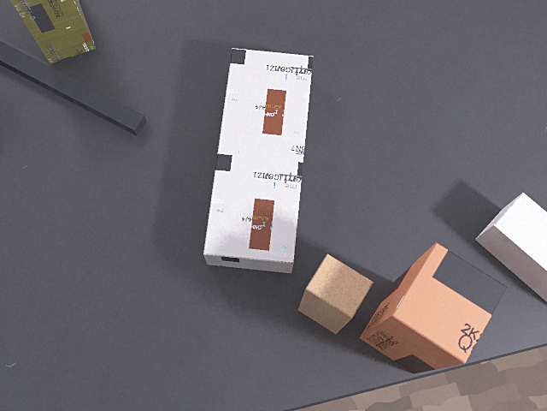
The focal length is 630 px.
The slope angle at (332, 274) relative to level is 0°.
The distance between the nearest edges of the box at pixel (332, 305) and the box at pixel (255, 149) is 0.020 m.
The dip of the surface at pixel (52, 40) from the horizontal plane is 90°.
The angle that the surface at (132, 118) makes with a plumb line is 90°.
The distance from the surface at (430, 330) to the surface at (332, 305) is 0.066 m.
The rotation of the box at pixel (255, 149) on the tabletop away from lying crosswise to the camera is 84°.
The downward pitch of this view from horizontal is 73°.
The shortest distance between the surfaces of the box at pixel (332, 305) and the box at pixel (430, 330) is 0.017 m.
